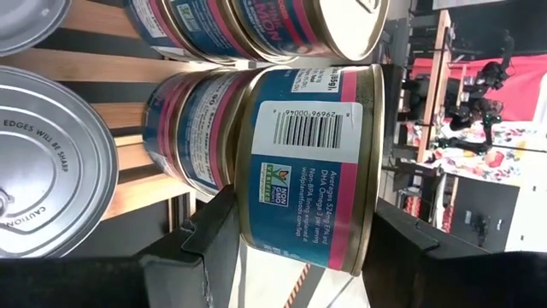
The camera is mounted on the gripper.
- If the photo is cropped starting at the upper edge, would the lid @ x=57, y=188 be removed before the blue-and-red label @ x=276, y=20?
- no
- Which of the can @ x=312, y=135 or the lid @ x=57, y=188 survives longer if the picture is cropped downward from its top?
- the lid
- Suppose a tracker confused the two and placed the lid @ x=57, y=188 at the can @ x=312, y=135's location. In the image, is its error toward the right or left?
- right
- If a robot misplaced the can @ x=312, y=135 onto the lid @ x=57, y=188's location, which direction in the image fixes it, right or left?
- right
